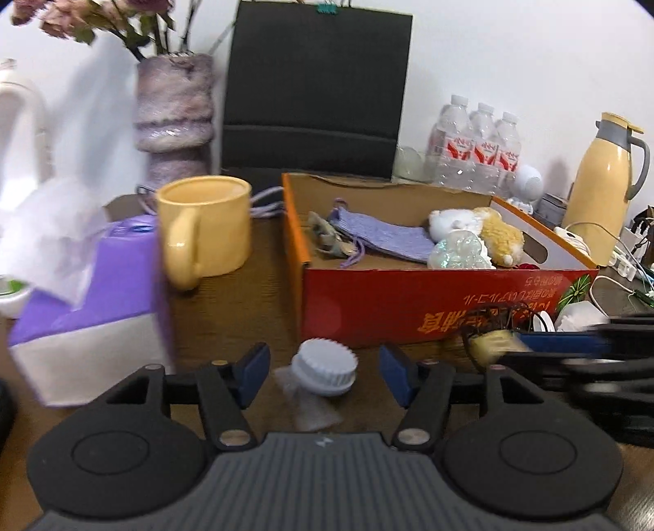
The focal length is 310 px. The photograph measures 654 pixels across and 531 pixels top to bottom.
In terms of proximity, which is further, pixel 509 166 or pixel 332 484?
pixel 509 166

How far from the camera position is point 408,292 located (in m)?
0.193

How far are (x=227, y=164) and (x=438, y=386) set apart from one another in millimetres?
411

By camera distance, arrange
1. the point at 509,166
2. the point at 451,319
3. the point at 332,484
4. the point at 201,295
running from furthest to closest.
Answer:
the point at 509,166 > the point at 201,295 > the point at 451,319 > the point at 332,484

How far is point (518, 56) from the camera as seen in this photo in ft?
1.379

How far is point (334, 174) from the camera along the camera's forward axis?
429 mm

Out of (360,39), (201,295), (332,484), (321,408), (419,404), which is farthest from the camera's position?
(360,39)

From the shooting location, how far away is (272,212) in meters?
0.411

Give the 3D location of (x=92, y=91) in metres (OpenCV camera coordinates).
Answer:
(-0.457, -0.359, 0.384)

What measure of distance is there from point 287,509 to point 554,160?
0.819 metres

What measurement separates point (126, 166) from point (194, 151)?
0.210 m

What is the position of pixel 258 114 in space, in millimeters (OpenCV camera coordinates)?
(-94, -220, 375)

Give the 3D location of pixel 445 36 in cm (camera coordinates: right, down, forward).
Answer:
(22.2, -44.2, 40.7)

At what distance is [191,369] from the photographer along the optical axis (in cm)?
18.4

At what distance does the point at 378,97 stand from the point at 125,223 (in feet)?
1.164

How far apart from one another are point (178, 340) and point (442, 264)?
23.1 centimetres

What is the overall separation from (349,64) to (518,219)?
1.061ft

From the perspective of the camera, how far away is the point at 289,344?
0.218m

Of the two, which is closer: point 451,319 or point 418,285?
point 418,285

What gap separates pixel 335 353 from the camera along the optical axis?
0.610ft

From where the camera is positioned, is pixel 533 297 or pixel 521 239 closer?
pixel 533 297

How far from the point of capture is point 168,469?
44 mm

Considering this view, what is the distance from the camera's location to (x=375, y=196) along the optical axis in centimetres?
39.3
